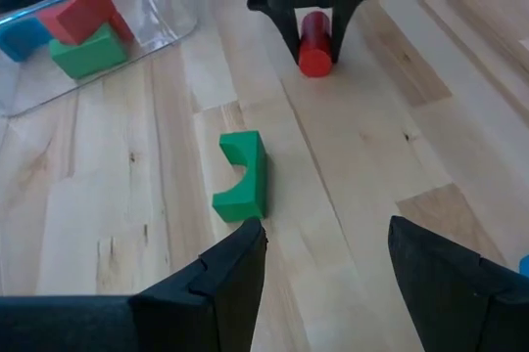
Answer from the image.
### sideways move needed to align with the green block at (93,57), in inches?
Taken left-right from the claw, the green block at (93,57) is located 8.7 in to the left.

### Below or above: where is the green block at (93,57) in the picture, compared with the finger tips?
The green block at (93,57) appears above the finger tips in the picture.

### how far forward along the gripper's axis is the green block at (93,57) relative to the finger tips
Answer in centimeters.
In the pointing direction, the distance still to close between the jaws and the green block at (93,57) is 24.7 cm.

